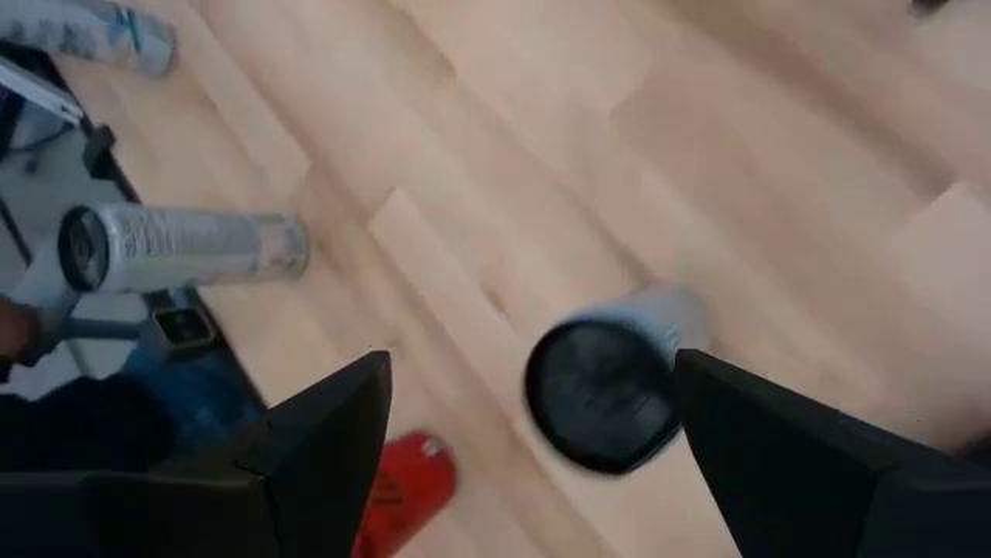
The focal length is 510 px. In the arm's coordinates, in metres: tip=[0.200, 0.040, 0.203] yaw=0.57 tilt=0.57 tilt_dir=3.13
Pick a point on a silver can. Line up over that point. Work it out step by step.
Silver can: at (609, 386)
Where the gripper would land: (619, 325)
Error right in the picture ≈ -0.004 m
Error up in the picture ≈ -0.020 m
Picture right, in the arm's axes = (cos(yaw), sin(yaw)) = (cos(0.57), sin(0.57)) = (0.842, 0.540)
Picture up, in the arm's axes = (-sin(yaw), cos(yaw)) = (-0.540, 0.842)
Move = error right × picture right + error up × picture up = -0.004 × (0.842, 0.540) + (-0.020) × (-0.540, 0.842) = (0.007, -0.019) m
New position = tip + move = (0.200, 0.040) + (0.007, -0.019) = (0.207, 0.021) m
Length of the move = √(0.007² + (-0.019)²) = 0.02025 m
Lined up before moving (within 0.02 m)? 0.02025 ≥ 0.02, so no
